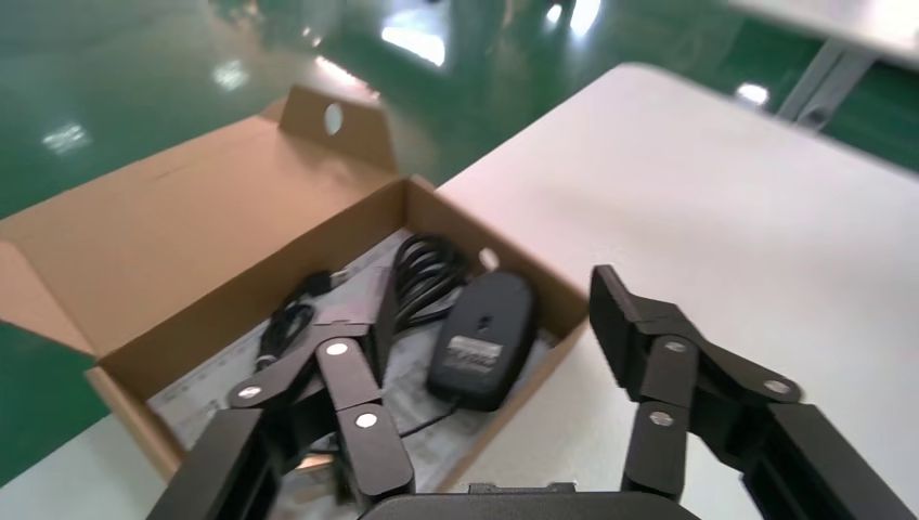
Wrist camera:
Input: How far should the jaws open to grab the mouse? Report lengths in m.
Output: 0.058 m.
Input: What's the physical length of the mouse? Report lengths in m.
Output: 0.099 m.
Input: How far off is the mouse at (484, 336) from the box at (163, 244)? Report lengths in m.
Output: 0.224 m.
